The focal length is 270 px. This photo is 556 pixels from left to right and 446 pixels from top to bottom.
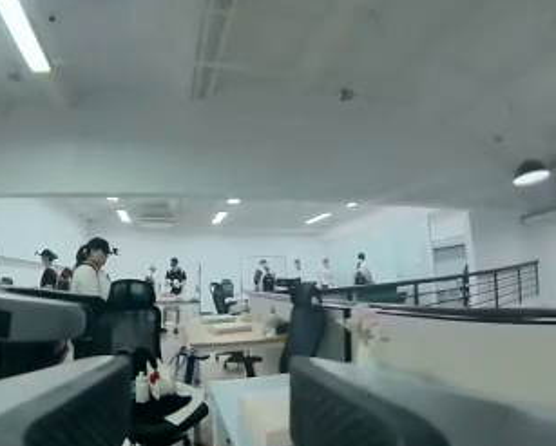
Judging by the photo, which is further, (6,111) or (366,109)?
(366,109)

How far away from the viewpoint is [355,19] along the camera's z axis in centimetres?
242.8

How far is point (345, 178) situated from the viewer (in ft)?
12.245

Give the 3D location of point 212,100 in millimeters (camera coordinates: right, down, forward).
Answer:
(-760, -1536, 3138)

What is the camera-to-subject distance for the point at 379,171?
393.7 cm

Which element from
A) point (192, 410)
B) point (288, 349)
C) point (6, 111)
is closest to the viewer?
point (192, 410)

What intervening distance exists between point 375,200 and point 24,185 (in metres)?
4.491

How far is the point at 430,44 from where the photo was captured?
2.775 meters

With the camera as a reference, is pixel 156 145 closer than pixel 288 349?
No

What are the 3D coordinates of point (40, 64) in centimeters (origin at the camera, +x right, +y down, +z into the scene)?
(-176.9, -128.0, 140.2)

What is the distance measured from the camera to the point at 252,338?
1.868 m

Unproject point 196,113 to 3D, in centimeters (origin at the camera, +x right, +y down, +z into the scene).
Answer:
(-94.4, -134.6, 304.6)

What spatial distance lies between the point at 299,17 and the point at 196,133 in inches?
66.51

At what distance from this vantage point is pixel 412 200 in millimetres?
4123

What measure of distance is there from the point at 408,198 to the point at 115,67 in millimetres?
4271

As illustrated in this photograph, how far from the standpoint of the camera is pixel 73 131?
2439mm

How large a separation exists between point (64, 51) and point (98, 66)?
400 mm

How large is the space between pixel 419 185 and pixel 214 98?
3.292 metres

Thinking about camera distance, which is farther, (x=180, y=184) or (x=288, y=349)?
(x=180, y=184)

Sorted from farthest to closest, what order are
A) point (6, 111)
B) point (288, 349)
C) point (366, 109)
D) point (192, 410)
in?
point (366, 109), point (6, 111), point (288, 349), point (192, 410)

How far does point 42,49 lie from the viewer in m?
1.301

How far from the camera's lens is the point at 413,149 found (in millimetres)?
4180

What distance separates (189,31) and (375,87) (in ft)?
8.368
